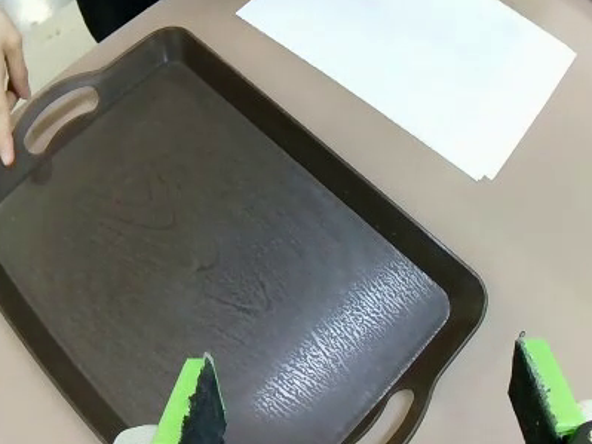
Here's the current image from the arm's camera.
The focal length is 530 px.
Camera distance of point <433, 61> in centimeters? about 51.2 centimetres
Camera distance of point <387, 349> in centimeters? about 40.6 centimetres
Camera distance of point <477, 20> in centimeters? about 53.9 centimetres
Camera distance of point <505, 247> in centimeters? about 44.4 centimetres
